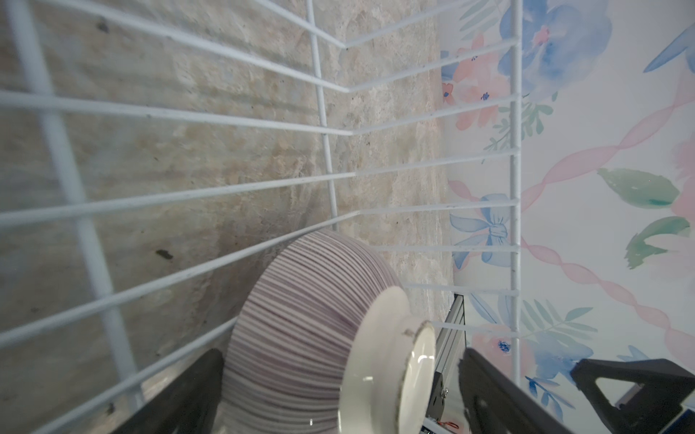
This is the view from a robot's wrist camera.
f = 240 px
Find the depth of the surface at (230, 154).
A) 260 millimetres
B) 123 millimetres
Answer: B) 123 millimetres
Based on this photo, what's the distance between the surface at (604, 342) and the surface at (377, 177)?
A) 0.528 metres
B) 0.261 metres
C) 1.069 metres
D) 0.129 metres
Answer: A) 0.528 metres
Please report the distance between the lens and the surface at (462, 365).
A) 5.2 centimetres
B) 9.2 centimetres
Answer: B) 9.2 centimetres
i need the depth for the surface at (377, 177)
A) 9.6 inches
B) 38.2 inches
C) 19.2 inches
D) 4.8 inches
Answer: A) 9.6 inches
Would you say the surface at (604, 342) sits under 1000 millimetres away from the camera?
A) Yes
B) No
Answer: A) Yes
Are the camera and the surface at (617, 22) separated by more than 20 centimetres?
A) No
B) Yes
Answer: B) Yes
